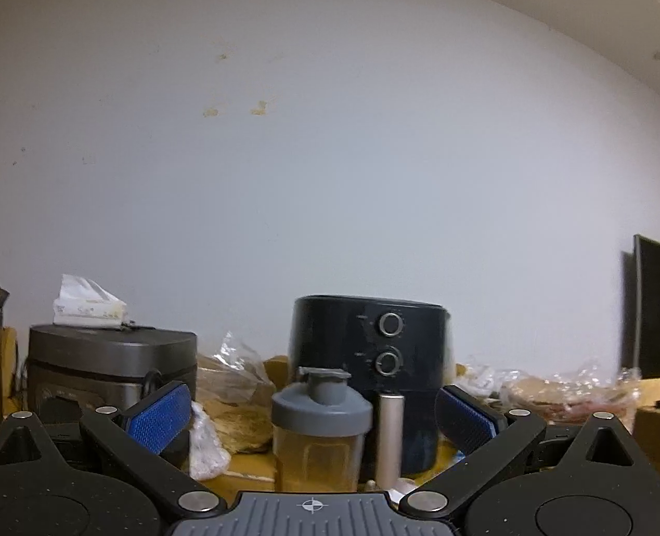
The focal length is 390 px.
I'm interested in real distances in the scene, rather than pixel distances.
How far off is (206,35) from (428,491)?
4.532ft

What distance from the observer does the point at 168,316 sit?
0.950 meters

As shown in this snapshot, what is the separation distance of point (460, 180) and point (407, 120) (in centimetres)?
24.7

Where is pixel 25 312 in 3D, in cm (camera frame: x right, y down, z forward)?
(-88.9, 11.1, 86.9)

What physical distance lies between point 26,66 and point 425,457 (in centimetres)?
173.0

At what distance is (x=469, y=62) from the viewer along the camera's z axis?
1.229 metres

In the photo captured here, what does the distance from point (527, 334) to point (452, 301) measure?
11.88 inches

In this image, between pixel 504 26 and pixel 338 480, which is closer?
pixel 338 480

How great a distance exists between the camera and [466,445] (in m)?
0.111

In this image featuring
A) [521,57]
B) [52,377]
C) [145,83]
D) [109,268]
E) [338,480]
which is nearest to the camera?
[338,480]

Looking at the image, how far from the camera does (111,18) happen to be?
1.039 meters

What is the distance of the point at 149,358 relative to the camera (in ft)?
1.513

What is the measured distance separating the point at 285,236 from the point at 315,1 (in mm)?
907

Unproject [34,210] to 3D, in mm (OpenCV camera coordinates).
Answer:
(-889, -194, 913)

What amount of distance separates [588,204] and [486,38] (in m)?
0.766

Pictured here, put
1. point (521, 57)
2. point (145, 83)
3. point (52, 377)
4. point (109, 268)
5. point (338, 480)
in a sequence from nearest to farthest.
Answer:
point (338, 480), point (52, 377), point (109, 268), point (145, 83), point (521, 57)

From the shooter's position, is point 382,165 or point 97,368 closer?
point 97,368

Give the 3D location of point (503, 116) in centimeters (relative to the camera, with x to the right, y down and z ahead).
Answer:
(62.3, -55.1, 121.5)

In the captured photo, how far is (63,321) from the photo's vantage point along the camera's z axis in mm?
493

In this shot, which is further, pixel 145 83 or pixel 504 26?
pixel 504 26

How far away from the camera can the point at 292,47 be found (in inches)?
44.08

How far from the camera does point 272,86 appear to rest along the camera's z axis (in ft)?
3.567

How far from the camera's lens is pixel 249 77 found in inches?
42.57
